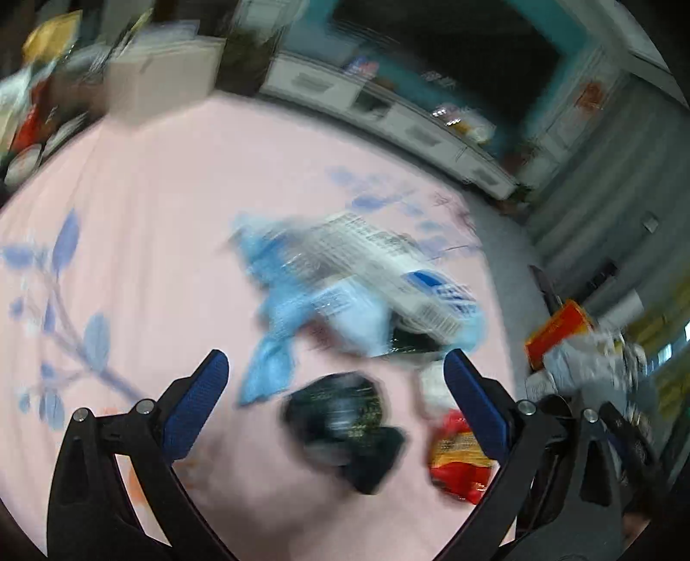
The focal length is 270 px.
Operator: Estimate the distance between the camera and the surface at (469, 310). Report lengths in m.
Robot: Approximately 0.183 meters.
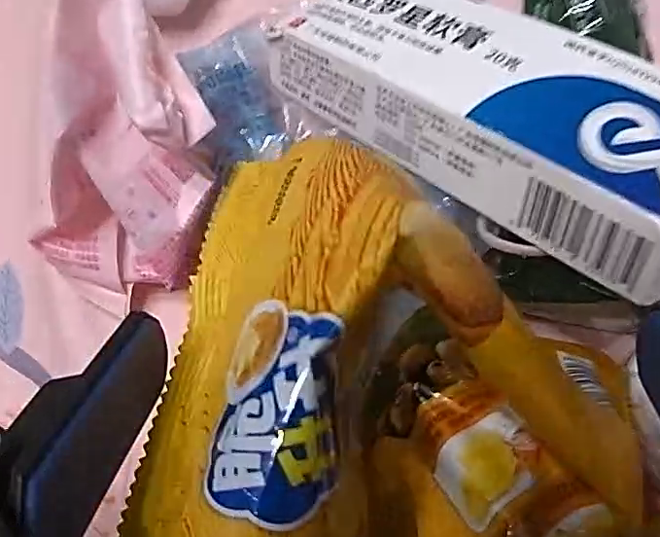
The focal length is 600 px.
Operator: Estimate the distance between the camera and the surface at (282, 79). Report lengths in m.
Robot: Approximately 0.187 meters.
